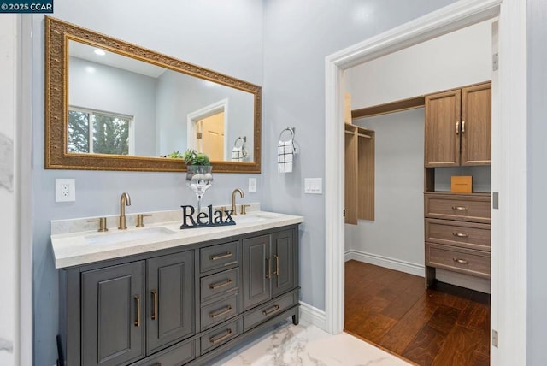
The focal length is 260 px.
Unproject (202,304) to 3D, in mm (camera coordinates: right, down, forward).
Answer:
(-425, 721, 1579)

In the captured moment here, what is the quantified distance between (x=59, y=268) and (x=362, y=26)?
233 centimetres

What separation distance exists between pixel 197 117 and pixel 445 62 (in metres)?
2.73

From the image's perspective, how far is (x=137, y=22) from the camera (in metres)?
1.85

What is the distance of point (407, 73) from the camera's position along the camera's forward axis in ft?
10.5

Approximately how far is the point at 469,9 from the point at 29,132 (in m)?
1.98

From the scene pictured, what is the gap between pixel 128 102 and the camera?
1840mm

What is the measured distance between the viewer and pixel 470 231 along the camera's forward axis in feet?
8.42

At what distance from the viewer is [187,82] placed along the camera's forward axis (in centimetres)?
210

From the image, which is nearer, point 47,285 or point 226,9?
point 47,285

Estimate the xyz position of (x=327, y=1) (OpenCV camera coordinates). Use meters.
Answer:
(0.44, -1.47, 2.14)

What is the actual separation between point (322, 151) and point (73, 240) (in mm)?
1751

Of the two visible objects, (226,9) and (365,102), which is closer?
(226,9)

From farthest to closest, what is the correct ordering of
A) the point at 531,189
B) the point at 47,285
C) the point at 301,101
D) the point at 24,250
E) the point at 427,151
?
the point at 427,151
the point at 301,101
the point at 47,285
the point at 531,189
the point at 24,250

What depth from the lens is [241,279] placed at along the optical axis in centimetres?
179

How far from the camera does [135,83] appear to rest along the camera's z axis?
186 centimetres

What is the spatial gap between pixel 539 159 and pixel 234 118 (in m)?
2.05

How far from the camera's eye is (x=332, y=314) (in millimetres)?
2078

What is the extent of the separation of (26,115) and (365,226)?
3.80 meters

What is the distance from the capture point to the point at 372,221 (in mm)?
3682

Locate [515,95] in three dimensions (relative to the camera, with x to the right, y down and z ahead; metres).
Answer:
(1.20, -0.44, 1.32)

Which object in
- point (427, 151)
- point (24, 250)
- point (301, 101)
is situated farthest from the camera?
point (427, 151)

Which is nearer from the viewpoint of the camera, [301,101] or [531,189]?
[531,189]
